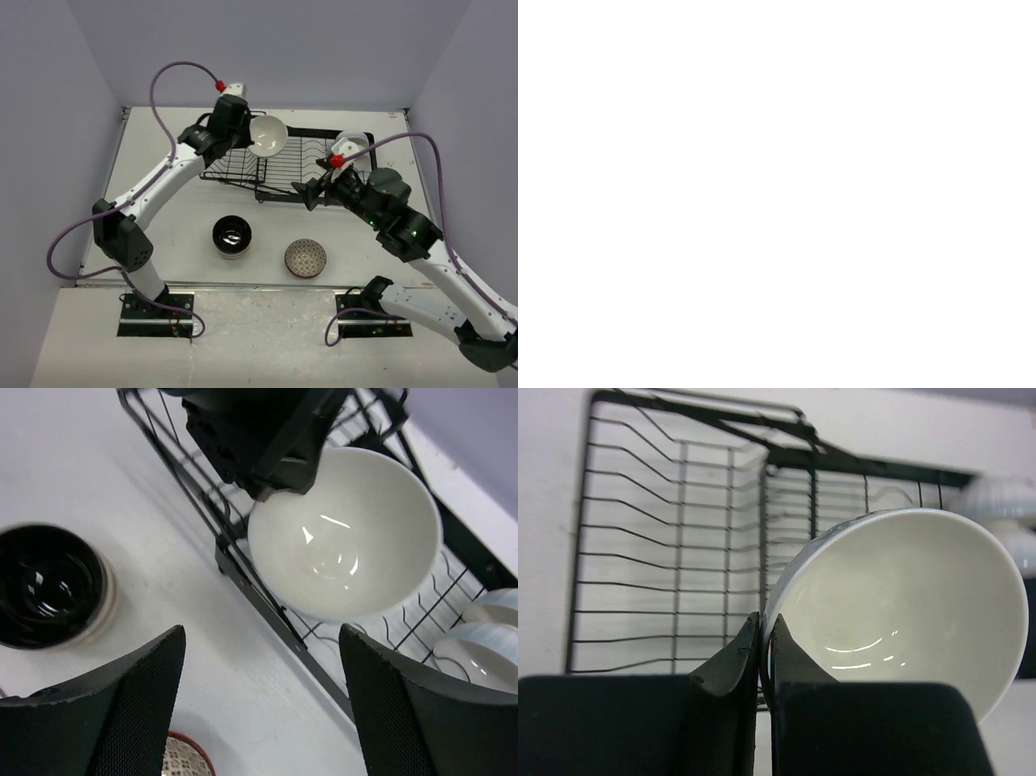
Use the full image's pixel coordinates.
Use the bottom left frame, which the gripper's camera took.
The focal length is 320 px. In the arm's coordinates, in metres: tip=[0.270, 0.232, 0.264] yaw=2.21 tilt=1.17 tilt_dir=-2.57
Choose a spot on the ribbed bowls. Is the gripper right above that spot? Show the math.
Ribbed bowls: pixel (473, 659)
Going straight down, the gripper lands at: (232, 659)
Offset right in the picture: about 0.282 m
Offset up in the picture: about -0.001 m
Picture right, in the arm's axes = (cos(yaw), sin(yaw)) = (cos(2.21), sin(2.21)) = (-0.597, 0.803)
Picture up, in the arm's axes = (-sin(yaw), cos(yaw)) = (-0.803, -0.597)
Move = offset right * picture right + offset up * picture up = 0.282 * (-0.597, 0.803) + (-0.001) * (-0.803, -0.597) = (-0.168, 0.227) m
Target = tip + move = (0.270, 0.232) + (-0.168, 0.227) = (0.102, 0.459) m
Length of the move = sqrt((-0.168)^2 + 0.227^2) = 0.282 m
Lined up (within 0.02 m)? 0.282 >= 0.02, so no
